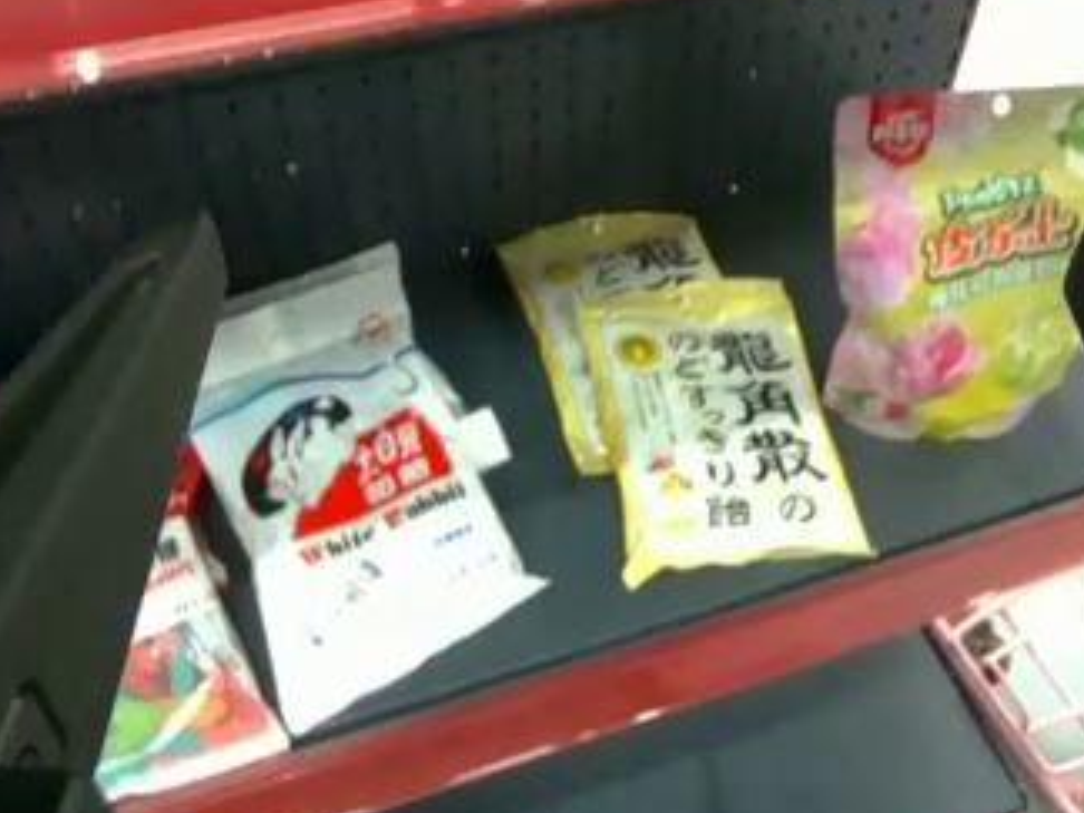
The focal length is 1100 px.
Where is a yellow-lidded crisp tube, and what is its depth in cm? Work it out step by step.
Position in the image: (731, 476)
Edge pixels: (608, 448), (820, 412)
Span in pixels = sqrt((820 - 608)^2 + (448 - 412)^2) = 215 px
Real span: about 12.3 cm
Depth = focal length * real span / span in pixels = 1100 * 12.3 / 215 = 62.9 cm
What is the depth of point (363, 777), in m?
0.522
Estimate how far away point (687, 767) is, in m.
0.898
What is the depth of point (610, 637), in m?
0.550
